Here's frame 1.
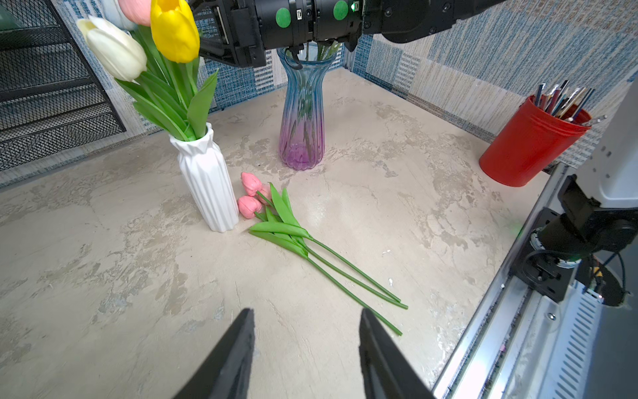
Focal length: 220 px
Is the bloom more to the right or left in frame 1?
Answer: Left.
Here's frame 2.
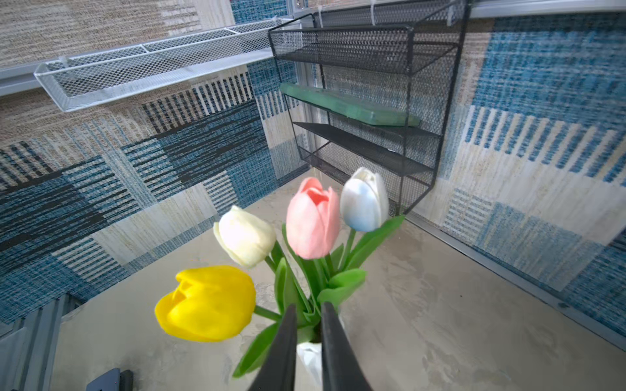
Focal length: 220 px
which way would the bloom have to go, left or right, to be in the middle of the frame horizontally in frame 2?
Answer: Right.
